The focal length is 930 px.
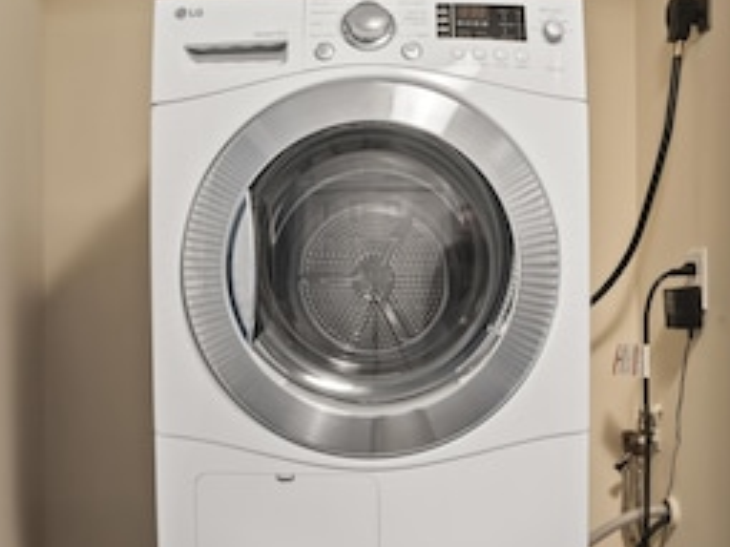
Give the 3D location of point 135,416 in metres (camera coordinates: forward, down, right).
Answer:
(2.26, 0.35, -0.56)

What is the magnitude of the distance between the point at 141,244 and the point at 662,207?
1.24m

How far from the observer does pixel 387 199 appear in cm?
153

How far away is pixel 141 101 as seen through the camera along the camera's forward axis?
2.28 meters

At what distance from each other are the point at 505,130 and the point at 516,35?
0.16 m

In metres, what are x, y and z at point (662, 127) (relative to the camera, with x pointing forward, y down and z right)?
(2.10, -0.33, 0.67)

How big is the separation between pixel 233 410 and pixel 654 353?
1.07 meters

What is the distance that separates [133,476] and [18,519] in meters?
0.30

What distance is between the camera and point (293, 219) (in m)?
1.53

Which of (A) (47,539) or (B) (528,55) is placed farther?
(A) (47,539)

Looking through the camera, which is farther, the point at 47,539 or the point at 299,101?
the point at 47,539

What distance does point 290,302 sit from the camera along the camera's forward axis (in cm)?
152

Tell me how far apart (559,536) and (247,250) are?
674 mm

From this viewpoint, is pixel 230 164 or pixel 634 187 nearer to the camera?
pixel 230 164

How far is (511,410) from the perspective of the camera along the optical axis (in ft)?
4.79

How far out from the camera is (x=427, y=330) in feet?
5.02

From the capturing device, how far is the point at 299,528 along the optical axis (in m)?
1.46

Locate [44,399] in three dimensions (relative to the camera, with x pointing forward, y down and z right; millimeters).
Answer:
(2238, 306, -775)

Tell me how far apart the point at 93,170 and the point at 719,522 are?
5.28 ft

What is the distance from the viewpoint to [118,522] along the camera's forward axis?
7.38ft

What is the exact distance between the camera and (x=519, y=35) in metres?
1.49
